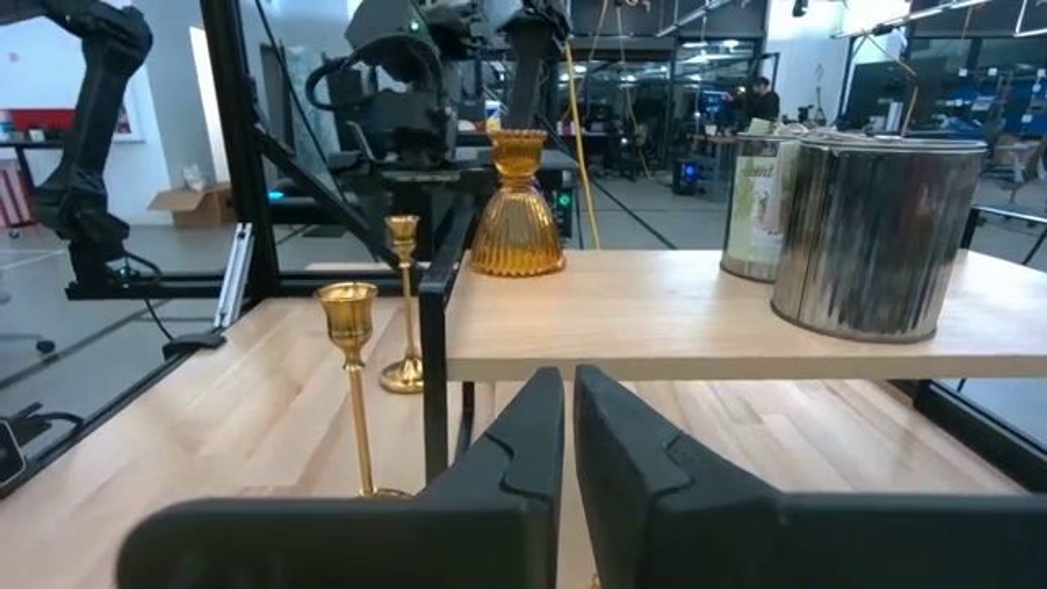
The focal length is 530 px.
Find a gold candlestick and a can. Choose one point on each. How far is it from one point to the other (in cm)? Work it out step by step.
Gold candlestick: at (347, 296), depth ~ 27.6 cm
Can: at (885, 187), depth ~ 23.5 cm
Offset in the image plane ~ 25.8 cm
Depth offset = 27.6 - 23.5 = 4.1 cm
Straight-line distance = sqrt(offset in the image plane**2 + depth offset**2) = sqrt(25.8**2 + 4.1**2) = 26.1 cm
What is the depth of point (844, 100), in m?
3.505
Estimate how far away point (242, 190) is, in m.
0.696
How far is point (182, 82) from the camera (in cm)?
370.5
